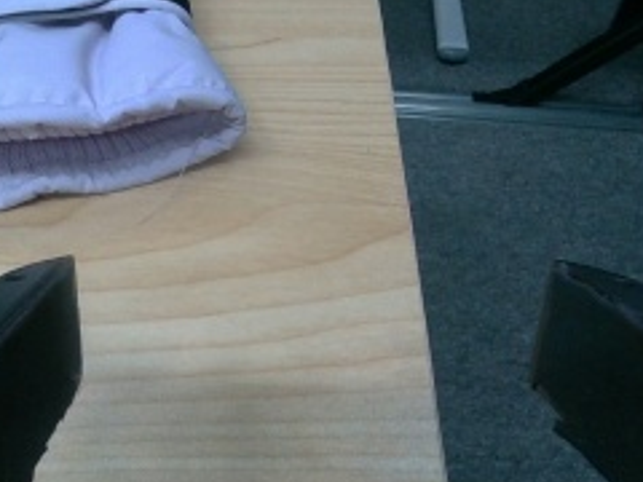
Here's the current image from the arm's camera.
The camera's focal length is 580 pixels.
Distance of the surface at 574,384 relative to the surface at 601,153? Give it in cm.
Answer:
125.2 cm
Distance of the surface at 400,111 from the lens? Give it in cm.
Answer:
126.5 cm
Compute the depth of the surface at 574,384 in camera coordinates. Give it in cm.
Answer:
8.8 cm
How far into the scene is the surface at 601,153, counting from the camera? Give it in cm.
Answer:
121.8 cm
